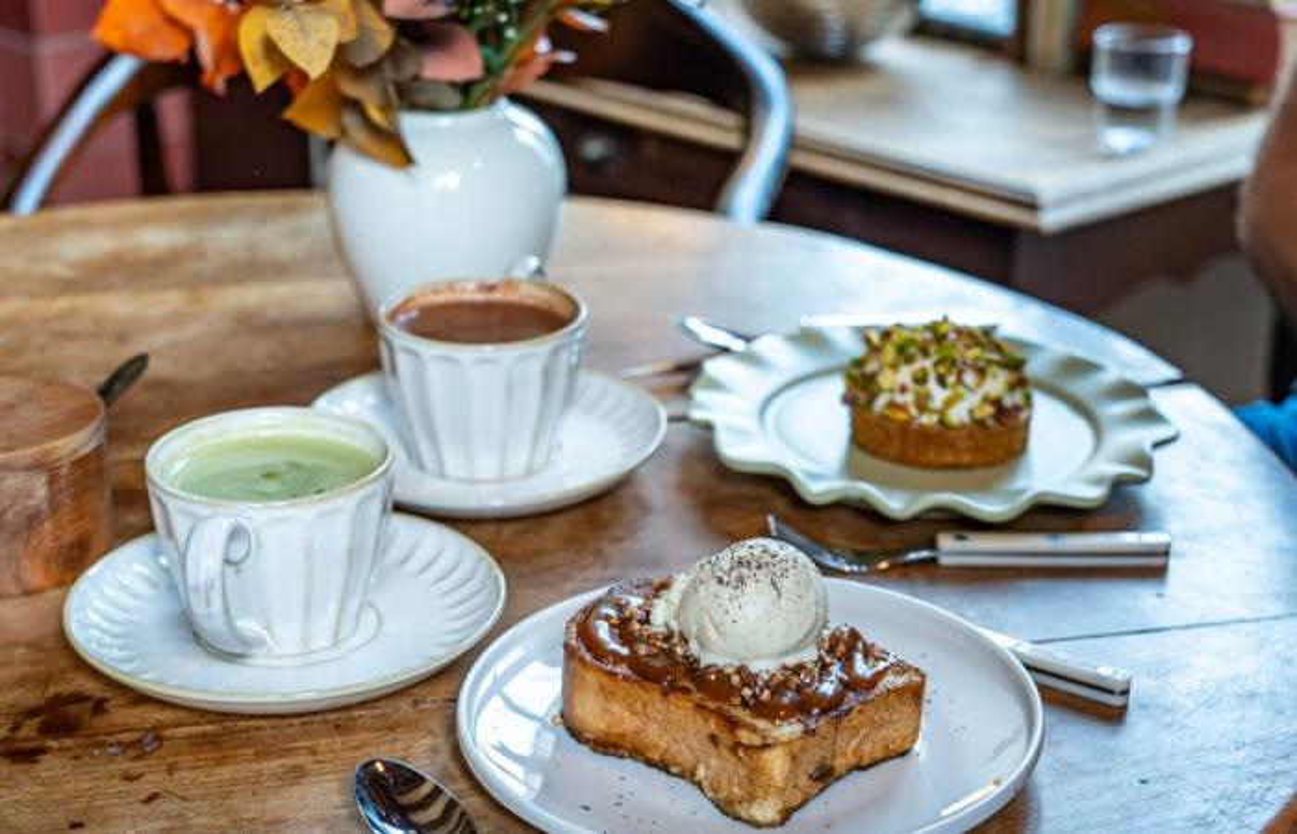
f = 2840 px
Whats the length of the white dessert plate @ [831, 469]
about 20.4 centimetres

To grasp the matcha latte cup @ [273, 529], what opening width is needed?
about 8.1 centimetres

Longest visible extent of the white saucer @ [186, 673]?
about 15.2 centimetres

